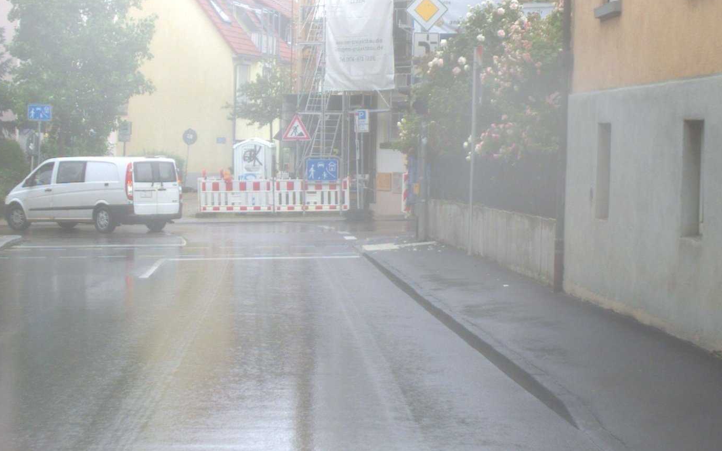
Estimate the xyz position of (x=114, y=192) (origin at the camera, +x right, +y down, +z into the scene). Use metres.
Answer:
(-6.01, -0.81, 43.62)

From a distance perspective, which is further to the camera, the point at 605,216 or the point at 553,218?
the point at 553,218

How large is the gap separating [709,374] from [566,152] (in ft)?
29.2

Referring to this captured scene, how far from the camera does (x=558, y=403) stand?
459 inches

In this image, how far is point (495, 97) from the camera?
1084 inches

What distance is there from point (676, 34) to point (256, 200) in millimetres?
36524

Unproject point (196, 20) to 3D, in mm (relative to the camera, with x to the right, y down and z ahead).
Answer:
(-7054, -8721, 76737)

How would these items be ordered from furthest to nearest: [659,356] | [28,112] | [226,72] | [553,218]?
[226,72], [28,112], [553,218], [659,356]

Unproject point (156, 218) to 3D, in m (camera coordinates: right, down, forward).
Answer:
(-4.94, -0.15, 43.38)

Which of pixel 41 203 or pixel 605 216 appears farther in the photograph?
pixel 41 203

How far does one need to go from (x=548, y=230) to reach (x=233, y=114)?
55432 millimetres

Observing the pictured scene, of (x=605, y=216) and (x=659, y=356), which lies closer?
(x=659, y=356)

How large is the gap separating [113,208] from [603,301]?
2702 centimetres

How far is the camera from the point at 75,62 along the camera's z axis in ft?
180

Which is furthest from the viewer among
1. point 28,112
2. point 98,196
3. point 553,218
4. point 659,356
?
point 28,112

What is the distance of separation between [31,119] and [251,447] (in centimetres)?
5419

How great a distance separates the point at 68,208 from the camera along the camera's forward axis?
148ft

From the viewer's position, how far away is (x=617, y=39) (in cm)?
1786

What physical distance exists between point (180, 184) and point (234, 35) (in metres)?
33.7

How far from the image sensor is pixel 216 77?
3019 inches

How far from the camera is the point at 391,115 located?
51.7 m

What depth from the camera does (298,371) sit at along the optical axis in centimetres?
5102

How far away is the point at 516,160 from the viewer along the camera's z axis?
2473cm
